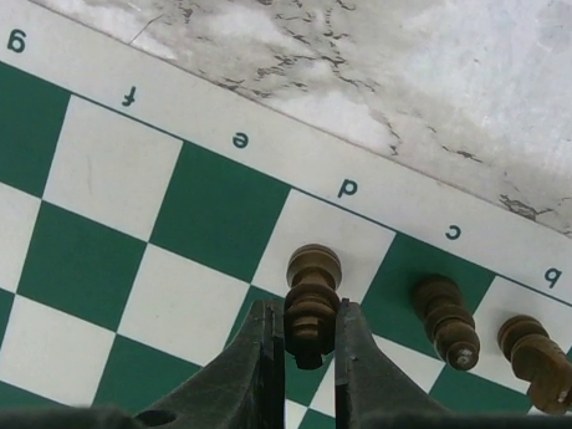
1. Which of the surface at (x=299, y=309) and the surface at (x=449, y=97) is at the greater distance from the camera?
surface at (x=449, y=97)
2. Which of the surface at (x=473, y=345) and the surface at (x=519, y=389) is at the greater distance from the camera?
surface at (x=519, y=389)
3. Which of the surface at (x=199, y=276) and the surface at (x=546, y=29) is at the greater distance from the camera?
surface at (x=199, y=276)
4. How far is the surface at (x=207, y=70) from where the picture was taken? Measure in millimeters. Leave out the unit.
170
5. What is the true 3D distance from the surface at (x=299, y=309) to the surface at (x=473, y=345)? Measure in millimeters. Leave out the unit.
48
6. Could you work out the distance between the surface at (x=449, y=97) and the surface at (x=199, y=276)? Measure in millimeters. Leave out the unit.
100
